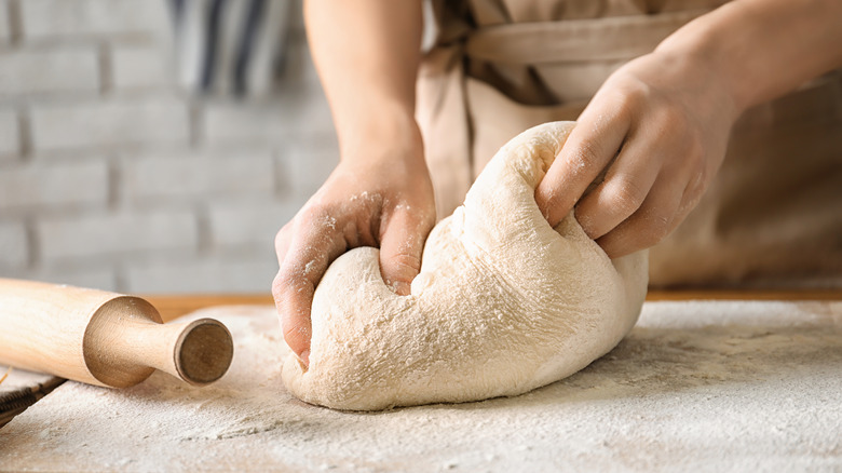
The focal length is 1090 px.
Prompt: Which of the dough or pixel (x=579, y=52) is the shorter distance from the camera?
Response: The dough, by the look of it.

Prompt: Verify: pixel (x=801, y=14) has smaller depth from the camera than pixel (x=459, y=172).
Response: yes

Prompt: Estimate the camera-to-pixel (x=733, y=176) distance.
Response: I'd estimate 0.844 metres.

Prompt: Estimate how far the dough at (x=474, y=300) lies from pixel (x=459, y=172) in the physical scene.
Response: approx 0.282 metres

